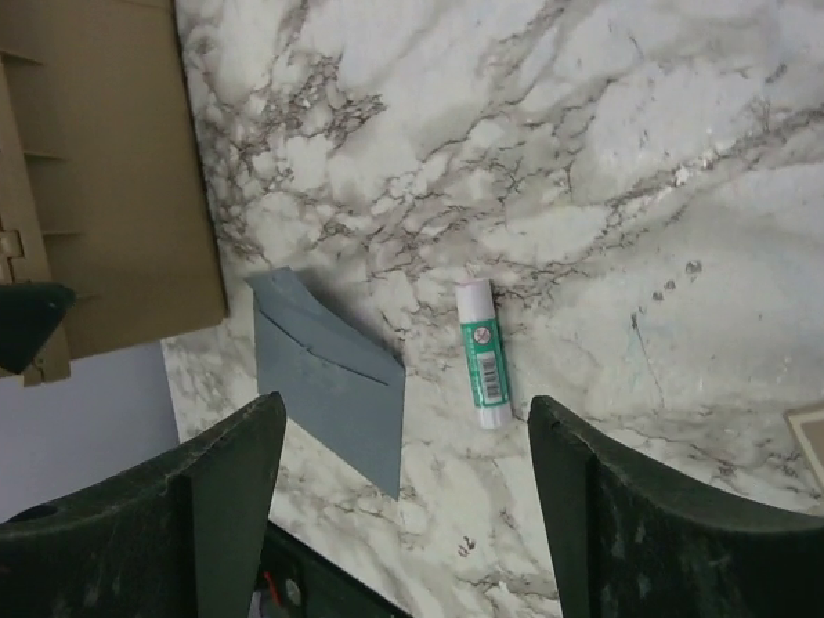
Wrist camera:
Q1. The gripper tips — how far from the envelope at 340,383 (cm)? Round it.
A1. That's about 29 cm.

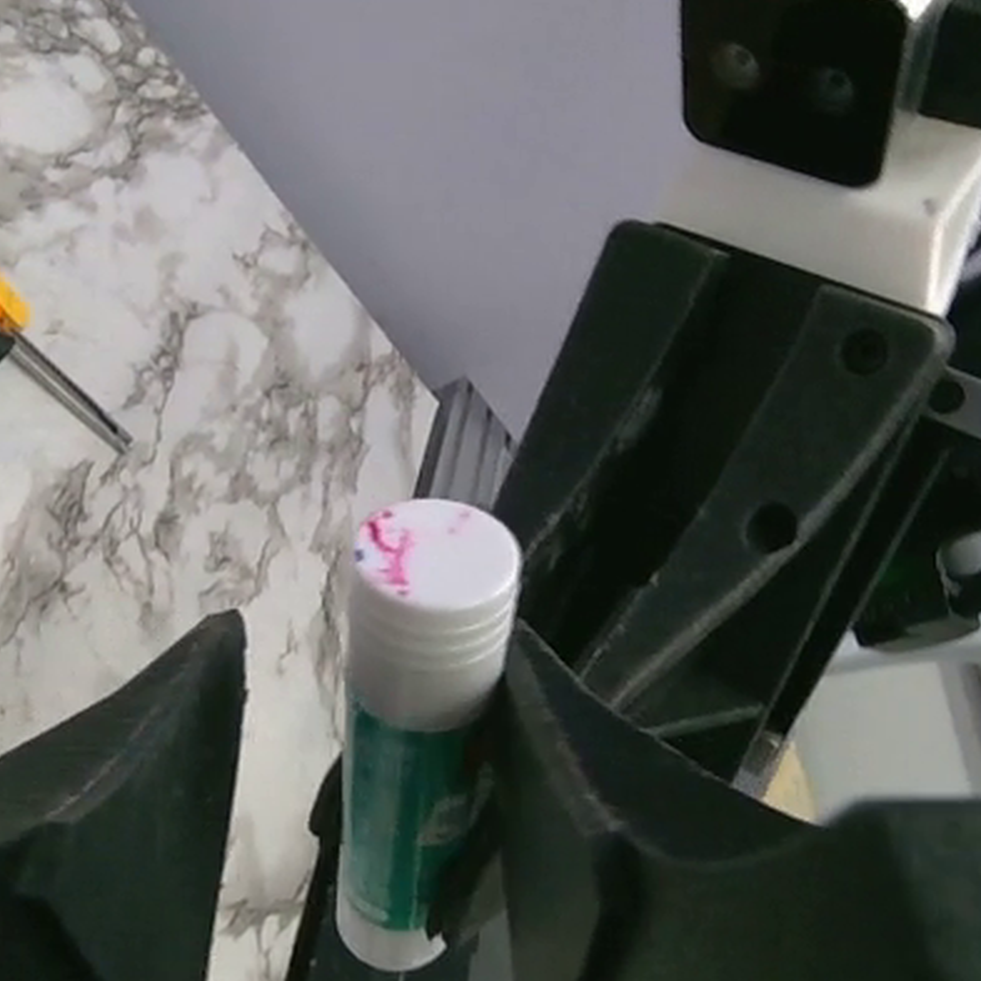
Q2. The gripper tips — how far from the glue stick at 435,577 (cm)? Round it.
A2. That's about 4 cm.

